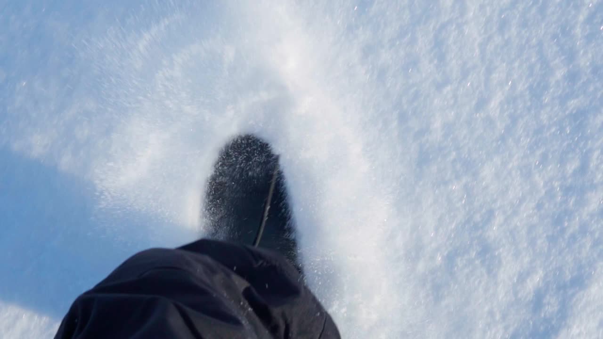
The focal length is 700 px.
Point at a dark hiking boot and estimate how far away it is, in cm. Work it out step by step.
Position in the image: (249, 198)
Opposite edges: (232, 141), (296, 266)
Size in the image = sqrt((296 - 232)^2 + (266 - 141)^2) = 140 px
Physical size ≈ 17.2 cm
Distance = focal length * physical size / size in the image = 700 * 17.2 / 140 = 86.0 cm
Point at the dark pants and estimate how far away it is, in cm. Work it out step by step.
Position in the image: (199, 297)
Opposite edges: (74, 302), (313, 295)
Size in the image = sqrt((313 - 74)^2 + (302 - 295)^2) = 239 px
Physical size ≈ 19.9 cm
Distance = focal length * physical size / size in the image = 700 * 19.9 / 239 = 58.3 cm
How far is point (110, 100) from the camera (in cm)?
81.8
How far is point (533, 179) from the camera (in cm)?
79.4
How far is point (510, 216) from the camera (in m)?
0.789
